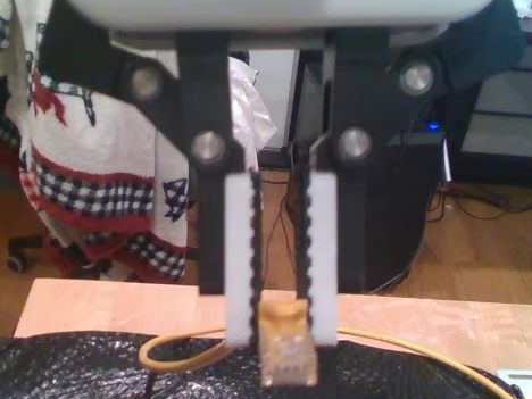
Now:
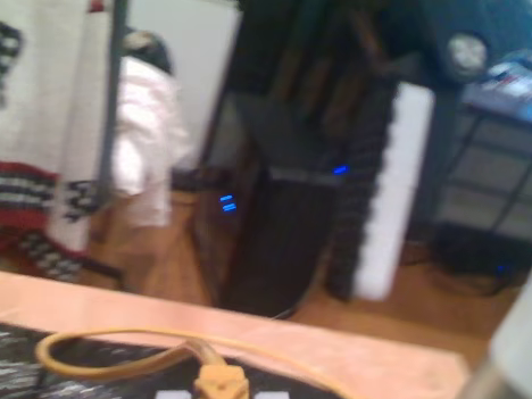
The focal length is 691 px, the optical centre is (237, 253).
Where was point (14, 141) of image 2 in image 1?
[109, 154]
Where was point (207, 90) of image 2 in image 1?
[286, 66]
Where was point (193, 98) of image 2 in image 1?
[274, 76]
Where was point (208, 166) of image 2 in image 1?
[295, 141]
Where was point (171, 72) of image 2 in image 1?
[243, 58]
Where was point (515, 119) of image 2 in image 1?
out of view
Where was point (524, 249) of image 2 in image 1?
out of view
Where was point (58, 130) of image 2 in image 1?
[150, 136]
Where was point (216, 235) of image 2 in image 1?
hidden
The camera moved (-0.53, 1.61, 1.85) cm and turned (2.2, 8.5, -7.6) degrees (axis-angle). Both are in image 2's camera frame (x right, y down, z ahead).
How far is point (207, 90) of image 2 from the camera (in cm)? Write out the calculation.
Same point in image 1: (286, 66)
Lens distortion: small
Without the rotation = (286, 66) rotated by (-2.2, -8.5, 7.6) degrees = (206, 96)
Disparity in y = 96 − 90 = 6 px, too small to triangulate
Depth by eye ≈ 224.9 cm
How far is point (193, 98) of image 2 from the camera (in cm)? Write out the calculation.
Same point in image 1: (274, 76)
Lens distortion: small
Without the rotation = (274, 76) rotated by (-2.2, -8.5, 7.6) degrees = (193, 103)
Disparity in y = 103 − 98 = 5 px, too small to triangulate
Depth by eye ≈ 224.3 cm
